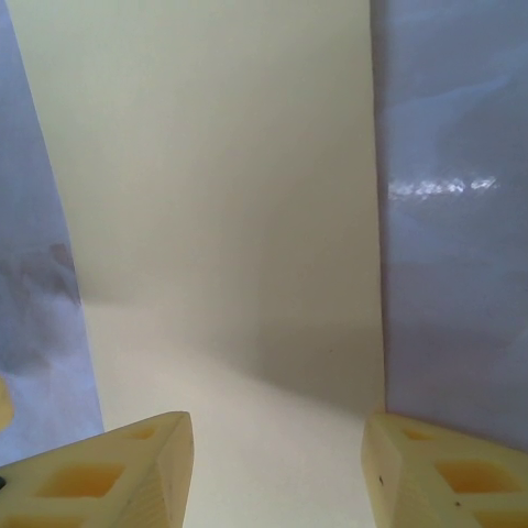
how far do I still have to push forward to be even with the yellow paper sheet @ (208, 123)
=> Approx. 3 centimeters.
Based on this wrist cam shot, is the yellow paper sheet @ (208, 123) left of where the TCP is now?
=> Yes
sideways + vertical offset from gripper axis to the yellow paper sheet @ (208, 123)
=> 2 centimeters to the left; 6 centimeters up.
